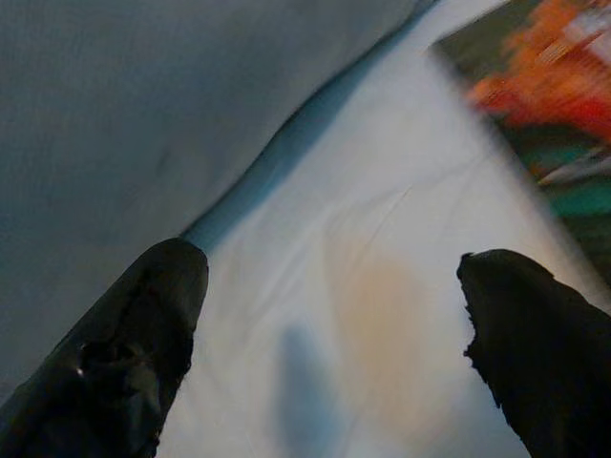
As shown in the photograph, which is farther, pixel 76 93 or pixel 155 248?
pixel 76 93

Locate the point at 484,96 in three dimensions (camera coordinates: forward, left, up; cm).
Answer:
(17.7, -8.3, 6.0)

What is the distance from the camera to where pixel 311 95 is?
0.23m

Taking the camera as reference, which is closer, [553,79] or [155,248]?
[155,248]

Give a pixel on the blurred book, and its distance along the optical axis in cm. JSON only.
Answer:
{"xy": [543, 125], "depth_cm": 15.5}

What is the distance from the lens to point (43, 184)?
0.428 feet

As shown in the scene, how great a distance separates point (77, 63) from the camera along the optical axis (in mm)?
125

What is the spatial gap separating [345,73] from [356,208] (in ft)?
0.33

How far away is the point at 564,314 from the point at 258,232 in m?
0.15

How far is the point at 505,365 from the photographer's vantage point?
0.08 meters

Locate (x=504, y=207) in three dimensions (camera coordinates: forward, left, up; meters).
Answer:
(0.150, -0.078, 0.008)

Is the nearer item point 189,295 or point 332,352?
point 189,295

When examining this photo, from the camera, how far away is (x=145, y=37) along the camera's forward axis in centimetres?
13.5

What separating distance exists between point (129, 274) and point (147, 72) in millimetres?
91

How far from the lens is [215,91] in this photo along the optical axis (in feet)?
0.53

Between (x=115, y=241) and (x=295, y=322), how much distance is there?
0.09 meters

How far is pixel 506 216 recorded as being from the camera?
148mm

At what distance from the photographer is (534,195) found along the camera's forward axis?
147 mm
